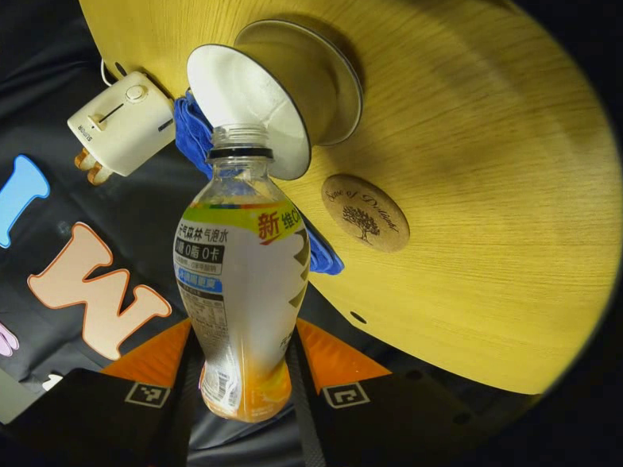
[request] Measured from the camera, is the surface at <373, 186> farther than the surface at <127, 233>?
[reply] No.
[request] So how far is the surface at <127, 233> from the surface at <373, 186>?
[reply] 60.4 cm.
[request] Need depth of the surface at <142, 71> from the camera.
[reply] 26.5 cm.
[request] Estimate the distance from the camera to the surface at <230, 210>.
[reply] 8.6 cm.
[request] what depth is the surface at <188, 353> at
[reply] 9.0 cm.
